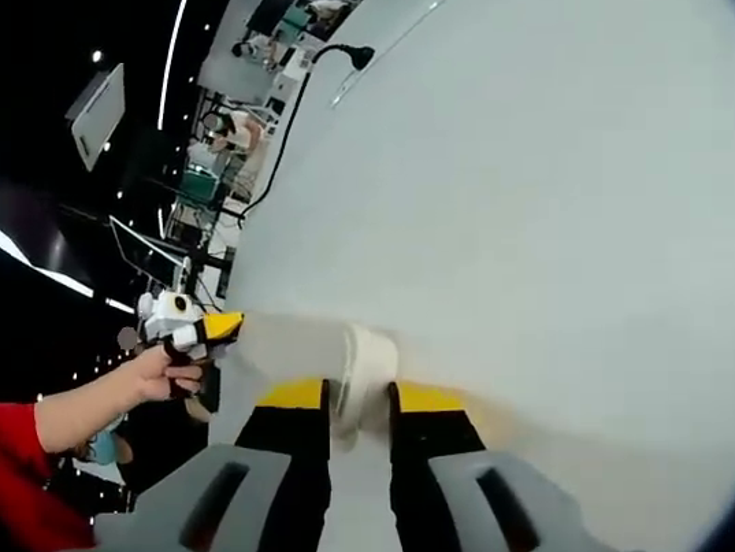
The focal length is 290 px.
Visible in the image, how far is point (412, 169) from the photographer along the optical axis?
0.563ft

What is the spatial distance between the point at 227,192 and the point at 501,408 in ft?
7.733

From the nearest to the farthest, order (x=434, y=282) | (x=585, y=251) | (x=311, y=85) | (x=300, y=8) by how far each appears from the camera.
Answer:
(x=585, y=251) → (x=434, y=282) → (x=311, y=85) → (x=300, y=8)

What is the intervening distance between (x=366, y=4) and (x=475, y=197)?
727 mm

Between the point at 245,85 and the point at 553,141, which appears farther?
the point at 245,85

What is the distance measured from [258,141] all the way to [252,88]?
371.5cm

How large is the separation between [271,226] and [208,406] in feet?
1.206

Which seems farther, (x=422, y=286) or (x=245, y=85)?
(x=245, y=85)

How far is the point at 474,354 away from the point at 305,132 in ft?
1.491

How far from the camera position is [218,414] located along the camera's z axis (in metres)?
0.454

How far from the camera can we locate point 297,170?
0.401m

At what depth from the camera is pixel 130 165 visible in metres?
1.403

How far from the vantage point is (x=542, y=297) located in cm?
9.0

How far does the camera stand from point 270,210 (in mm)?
475

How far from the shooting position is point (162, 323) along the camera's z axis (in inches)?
11.93

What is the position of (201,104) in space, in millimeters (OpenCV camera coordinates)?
(-3393, -3452, 4449)

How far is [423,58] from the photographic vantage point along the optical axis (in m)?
0.195

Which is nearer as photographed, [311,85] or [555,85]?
[555,85]

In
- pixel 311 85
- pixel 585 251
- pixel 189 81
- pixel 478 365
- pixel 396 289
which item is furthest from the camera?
pixel 189 81

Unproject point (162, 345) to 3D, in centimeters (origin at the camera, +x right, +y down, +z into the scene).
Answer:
(-25.9, 9.6, 29.4)

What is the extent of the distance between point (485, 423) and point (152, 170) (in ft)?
7.247

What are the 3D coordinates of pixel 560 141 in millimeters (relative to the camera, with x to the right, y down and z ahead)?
(81, -53, 91)

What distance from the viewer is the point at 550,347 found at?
0.269 feet
